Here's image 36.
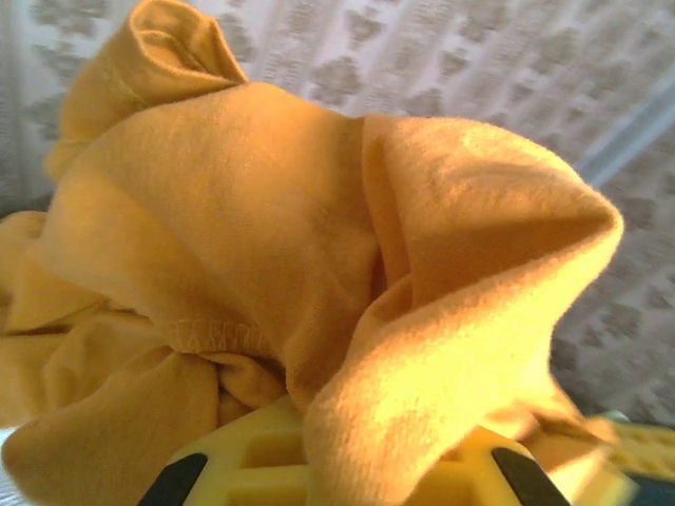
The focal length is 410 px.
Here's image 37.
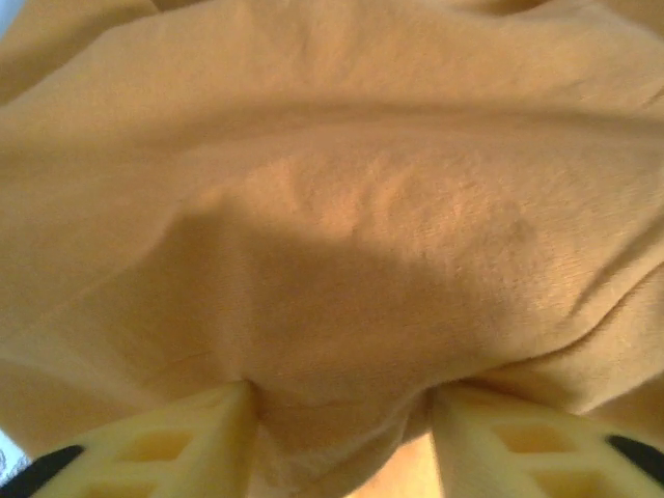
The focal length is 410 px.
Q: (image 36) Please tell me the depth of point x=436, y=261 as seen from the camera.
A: 77 millimetres
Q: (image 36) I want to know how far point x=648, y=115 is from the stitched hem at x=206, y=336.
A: 861 millimetres
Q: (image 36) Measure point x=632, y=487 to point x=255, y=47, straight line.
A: 479 millimetres
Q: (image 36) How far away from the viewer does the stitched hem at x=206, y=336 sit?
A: 117 millimetres
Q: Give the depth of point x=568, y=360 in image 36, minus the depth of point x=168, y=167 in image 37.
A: 730 millimetres
